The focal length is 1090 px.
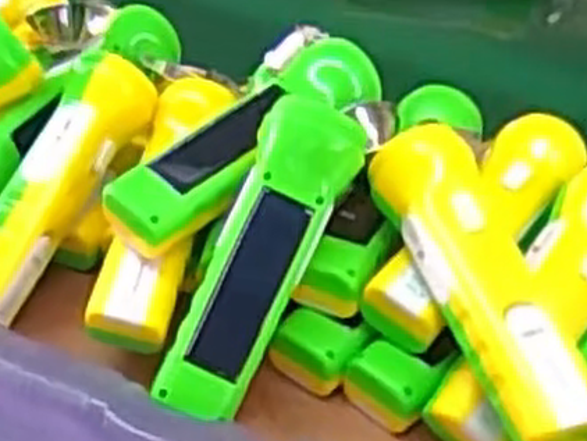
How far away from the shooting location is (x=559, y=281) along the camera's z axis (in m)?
0.548

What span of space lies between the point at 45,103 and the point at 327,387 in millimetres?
222

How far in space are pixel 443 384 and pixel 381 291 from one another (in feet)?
0.176

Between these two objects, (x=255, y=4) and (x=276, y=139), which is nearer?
(x=276, y=139)

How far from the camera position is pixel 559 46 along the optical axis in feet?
3.316

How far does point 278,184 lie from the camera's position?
531 mm

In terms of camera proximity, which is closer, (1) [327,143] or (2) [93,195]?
(1) [327,143]

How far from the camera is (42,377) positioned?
1.699ft

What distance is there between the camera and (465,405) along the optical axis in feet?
1.697

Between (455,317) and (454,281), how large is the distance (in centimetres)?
1.7

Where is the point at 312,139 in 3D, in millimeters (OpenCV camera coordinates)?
(9, -39, 539)

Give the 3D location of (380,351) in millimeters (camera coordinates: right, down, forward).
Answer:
(44, 67, 561)

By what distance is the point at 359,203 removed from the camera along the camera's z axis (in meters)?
0.611

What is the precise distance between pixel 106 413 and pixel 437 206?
183mm

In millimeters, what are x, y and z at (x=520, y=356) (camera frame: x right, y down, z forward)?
(101, 61, 498)

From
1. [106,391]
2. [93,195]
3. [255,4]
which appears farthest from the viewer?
[255,4]

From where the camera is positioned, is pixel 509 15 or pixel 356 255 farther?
pixel 509 15

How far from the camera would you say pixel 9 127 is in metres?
0.594

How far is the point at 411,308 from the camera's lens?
0.536 meters

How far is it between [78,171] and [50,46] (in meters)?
0.103

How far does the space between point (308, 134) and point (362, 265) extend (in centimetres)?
7.2

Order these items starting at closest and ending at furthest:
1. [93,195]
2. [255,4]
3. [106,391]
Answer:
[106,391]
[93,195]
[255,4]

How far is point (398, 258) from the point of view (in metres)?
0.552
